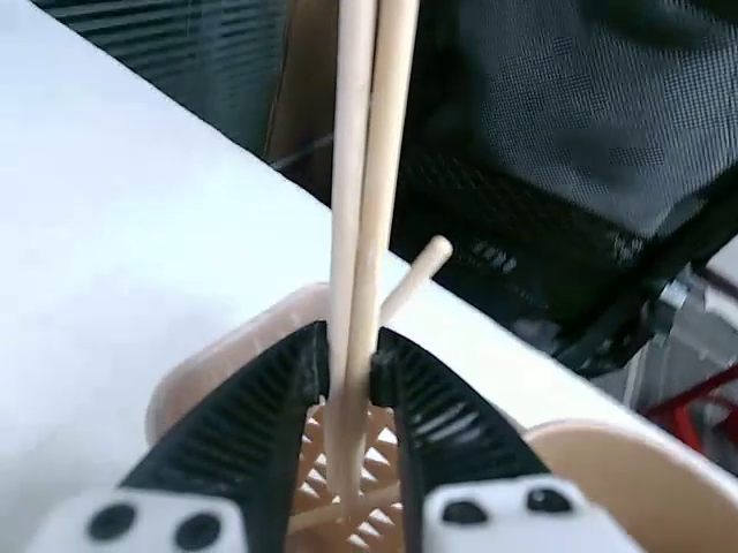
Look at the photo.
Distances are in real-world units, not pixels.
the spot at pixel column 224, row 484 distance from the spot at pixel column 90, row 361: 0.25 m
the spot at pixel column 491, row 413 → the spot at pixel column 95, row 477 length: 0.23 m
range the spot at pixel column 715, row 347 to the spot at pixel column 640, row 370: 0.39 m
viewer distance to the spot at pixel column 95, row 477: 0.26 m
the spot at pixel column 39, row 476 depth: 0.25 m
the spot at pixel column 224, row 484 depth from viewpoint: 0.08 m
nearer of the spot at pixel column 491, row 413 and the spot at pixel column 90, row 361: The spot at pixel column 491, row 413
